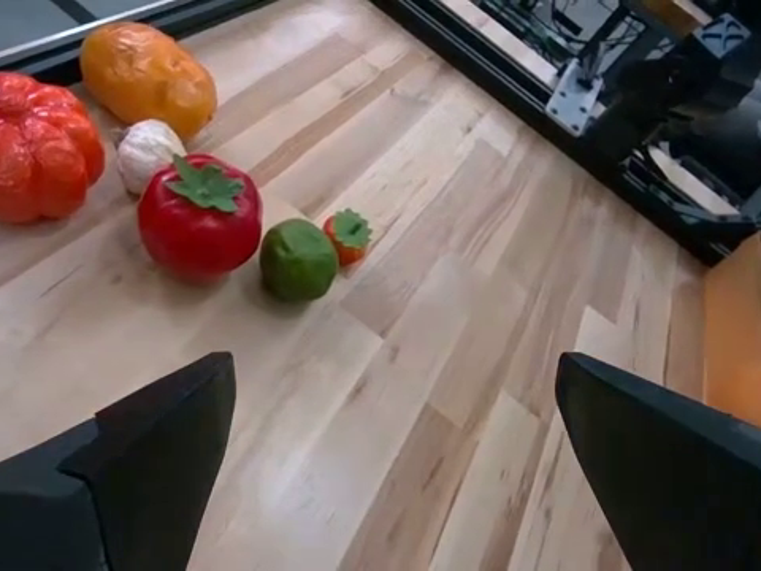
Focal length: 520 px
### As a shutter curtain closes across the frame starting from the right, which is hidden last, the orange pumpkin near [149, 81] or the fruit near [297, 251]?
The orange pumpkin

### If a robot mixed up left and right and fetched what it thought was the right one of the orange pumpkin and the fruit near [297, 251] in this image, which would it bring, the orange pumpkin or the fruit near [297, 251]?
The orange pumpkin

